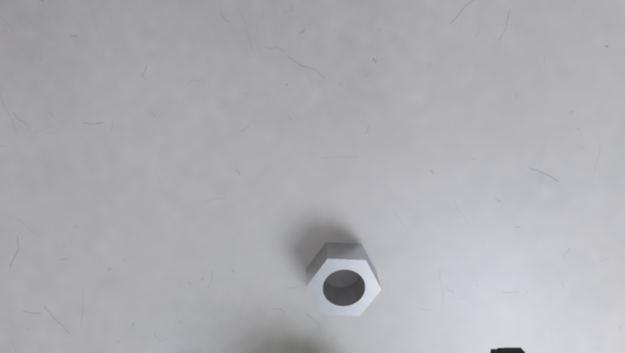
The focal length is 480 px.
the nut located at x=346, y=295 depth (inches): 9.6
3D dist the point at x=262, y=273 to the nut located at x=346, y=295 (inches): 1.8
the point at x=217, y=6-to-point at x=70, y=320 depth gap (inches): 2.1
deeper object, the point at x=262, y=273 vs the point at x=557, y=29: point at x=262, y=273
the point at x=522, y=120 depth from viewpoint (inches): 8.8
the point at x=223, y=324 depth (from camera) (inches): 10.2
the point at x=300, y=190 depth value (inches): 9.2
